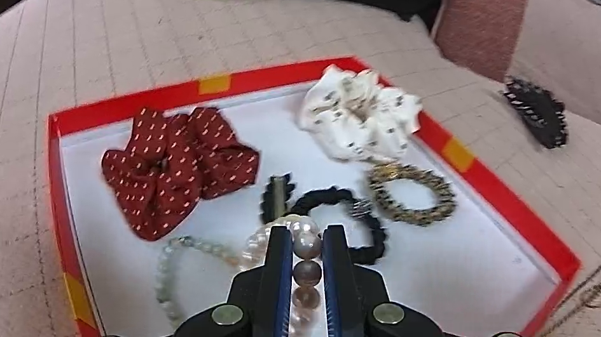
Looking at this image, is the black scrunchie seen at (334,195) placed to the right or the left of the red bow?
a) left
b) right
b
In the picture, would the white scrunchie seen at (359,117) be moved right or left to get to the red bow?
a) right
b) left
b
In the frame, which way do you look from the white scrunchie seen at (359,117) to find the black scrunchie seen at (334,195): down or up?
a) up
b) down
b
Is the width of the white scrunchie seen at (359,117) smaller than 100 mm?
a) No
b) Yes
b
